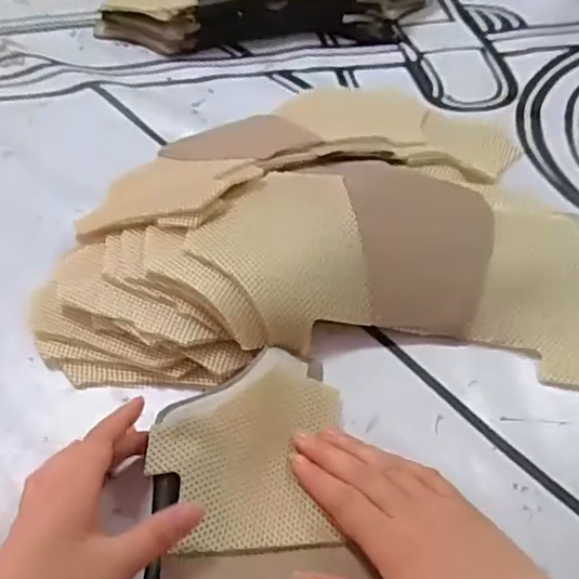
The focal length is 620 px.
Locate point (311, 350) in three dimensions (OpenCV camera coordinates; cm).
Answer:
(1.3, 4.3, 42.6)

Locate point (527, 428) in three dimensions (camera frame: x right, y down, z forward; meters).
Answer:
(0.145, 0.089, 0.405)

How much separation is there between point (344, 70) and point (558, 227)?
294 millimetres

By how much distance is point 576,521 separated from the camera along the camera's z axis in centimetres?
36.1

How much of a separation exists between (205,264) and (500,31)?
507 millimetres

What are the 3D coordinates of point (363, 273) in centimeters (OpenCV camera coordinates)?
(4.6, -0.7, 44.4)

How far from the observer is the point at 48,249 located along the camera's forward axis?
493 mm

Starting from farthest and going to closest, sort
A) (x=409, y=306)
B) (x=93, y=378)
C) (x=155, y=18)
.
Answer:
(x=155, y=18) → (x=409, y=306) → (x=93, y=378)

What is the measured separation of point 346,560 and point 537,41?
62.2 centimetres

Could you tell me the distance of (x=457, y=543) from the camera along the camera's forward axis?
29.8 cm

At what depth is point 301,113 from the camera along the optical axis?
59.0 centimetres

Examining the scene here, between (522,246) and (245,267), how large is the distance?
0.204 meters

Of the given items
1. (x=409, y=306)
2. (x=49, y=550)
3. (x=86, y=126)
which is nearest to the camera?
(x=49, y=550)

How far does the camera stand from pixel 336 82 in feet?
2.246

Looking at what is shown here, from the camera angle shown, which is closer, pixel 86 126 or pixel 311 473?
pixel 311 473

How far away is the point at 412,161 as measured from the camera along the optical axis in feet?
1.740

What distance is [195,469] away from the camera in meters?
0.340

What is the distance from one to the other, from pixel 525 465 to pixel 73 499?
268 millimetres

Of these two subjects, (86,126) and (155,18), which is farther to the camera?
(155,18)

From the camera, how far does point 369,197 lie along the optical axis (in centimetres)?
47.1

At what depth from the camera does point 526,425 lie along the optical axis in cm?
40.6

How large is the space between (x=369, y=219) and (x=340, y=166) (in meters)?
0.059

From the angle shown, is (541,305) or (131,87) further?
(131,87)
